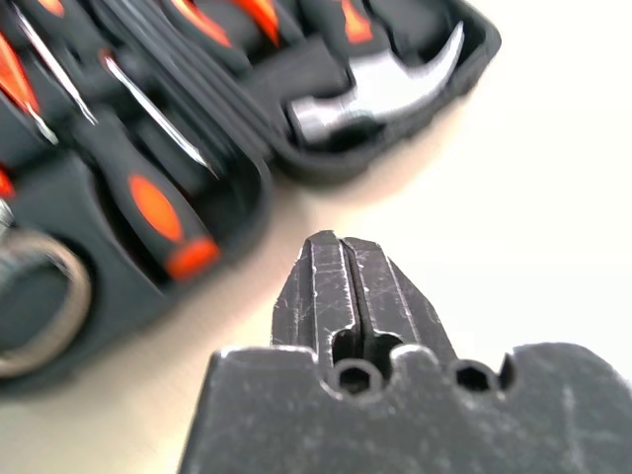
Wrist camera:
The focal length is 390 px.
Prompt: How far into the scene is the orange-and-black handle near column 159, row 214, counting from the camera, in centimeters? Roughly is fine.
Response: I'd estimate 15 cm.

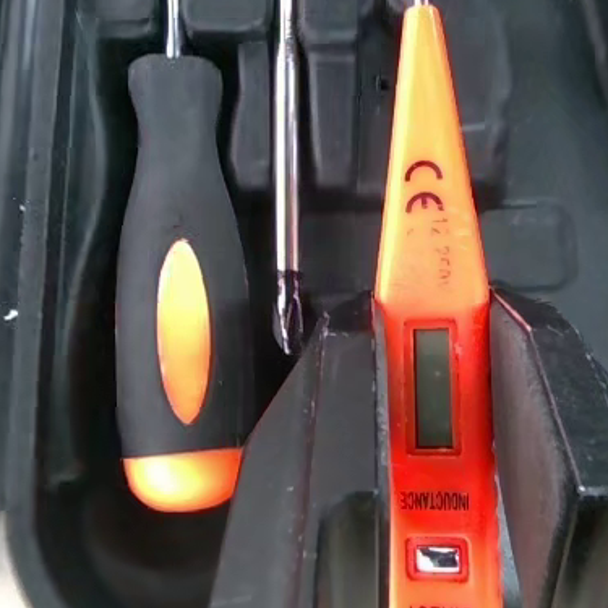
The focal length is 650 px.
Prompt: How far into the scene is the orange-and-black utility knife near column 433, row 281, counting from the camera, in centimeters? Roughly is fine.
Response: I'd estimate 9 cm.

